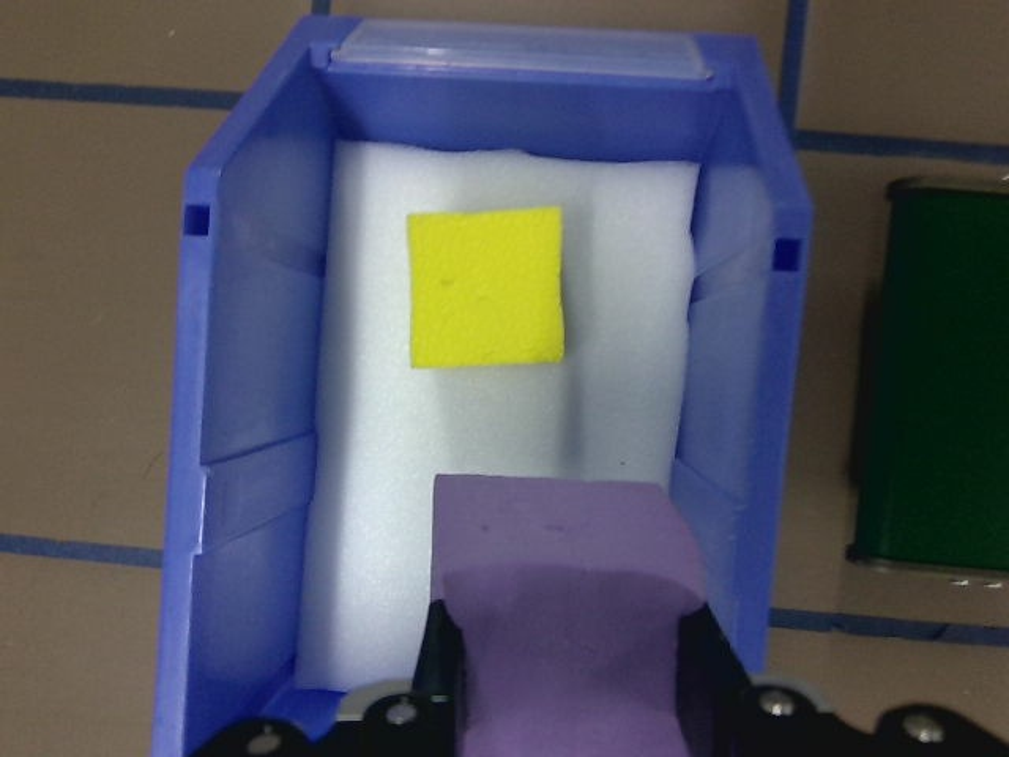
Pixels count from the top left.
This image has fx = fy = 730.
When you look at this photo, can you tell me which of the two, the yellow block at (x=484, y=268) or the purple block at (x=569, y=582), is positioned farther away from the camera that took it? Format: JSON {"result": "yellow block"}
Give me the width of the yellow block at (x=484, y=268), please. Measure in centimeters. Format: JSON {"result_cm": 5.6}
So how far is the purple block at (x=569, y=582) from the yellow block at (x=484, y=268), in centimeters? Format: JSON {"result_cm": 15.4}
